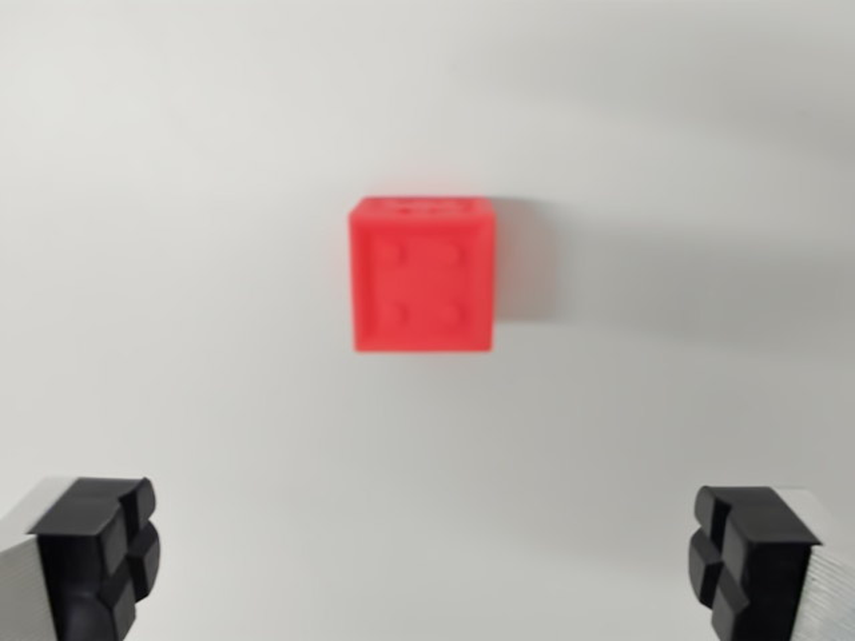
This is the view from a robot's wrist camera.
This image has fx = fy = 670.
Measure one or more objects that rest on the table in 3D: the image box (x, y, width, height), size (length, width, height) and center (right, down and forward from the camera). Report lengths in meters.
- red cube: [350, 198, 146, 153], [0.055, 0.053, 0.049], [-0.001, -0.022, 0.276] m

